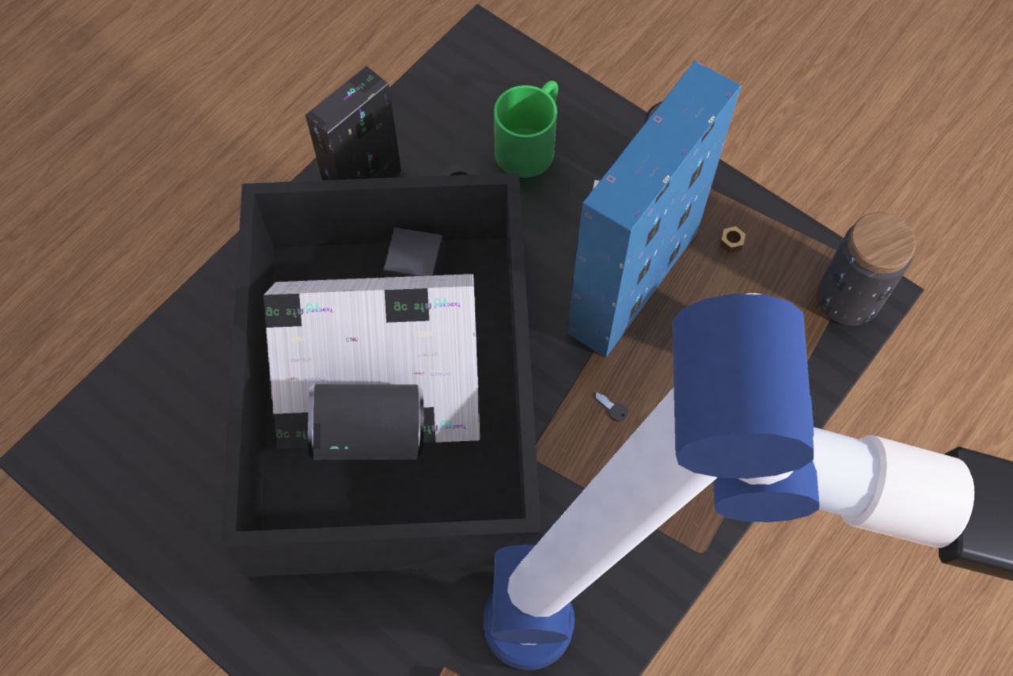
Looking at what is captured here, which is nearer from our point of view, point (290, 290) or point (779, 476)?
point (779, 476)

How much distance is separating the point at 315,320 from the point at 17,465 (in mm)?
376

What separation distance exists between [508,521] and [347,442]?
17.1cm

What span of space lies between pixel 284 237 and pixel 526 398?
376mm

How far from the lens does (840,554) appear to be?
6.711ft

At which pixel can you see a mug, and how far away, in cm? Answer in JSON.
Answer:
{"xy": [525, 119], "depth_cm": 139.7}

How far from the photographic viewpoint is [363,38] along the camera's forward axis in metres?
2.535

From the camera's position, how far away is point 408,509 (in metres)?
1.208

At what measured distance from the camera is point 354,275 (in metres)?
1.327

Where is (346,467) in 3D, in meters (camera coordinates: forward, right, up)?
(1.228, -0.171, -0.138)

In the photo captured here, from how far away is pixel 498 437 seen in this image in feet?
4.077

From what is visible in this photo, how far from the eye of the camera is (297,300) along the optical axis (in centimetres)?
114.3

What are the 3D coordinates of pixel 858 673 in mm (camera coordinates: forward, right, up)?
(1958, 600, -572)

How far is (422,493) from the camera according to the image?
3.988 feet

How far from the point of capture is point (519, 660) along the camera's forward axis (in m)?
1.112

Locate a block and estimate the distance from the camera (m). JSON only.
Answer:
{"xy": [414, 254], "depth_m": 1.275}

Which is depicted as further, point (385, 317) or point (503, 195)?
point (503, 195)

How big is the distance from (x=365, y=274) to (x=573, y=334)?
0.825 feet

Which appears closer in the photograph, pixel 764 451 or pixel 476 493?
pixel 764 451
